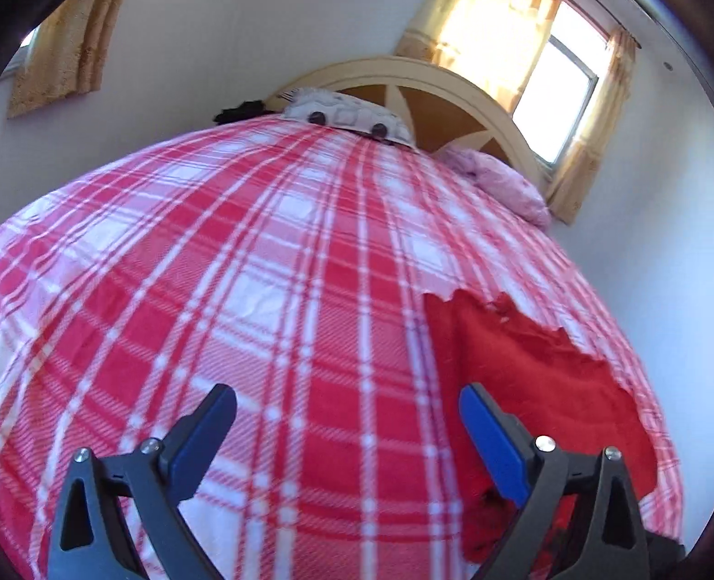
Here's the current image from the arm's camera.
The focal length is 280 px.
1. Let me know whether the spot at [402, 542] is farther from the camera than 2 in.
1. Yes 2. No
1
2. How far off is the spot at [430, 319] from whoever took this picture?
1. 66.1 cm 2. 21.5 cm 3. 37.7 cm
2
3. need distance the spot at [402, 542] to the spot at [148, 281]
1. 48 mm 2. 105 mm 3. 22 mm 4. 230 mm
4
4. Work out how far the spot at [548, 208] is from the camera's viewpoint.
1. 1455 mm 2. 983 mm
1
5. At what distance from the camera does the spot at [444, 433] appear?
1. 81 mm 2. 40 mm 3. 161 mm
3
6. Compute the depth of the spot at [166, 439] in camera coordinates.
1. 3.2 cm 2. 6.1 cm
2
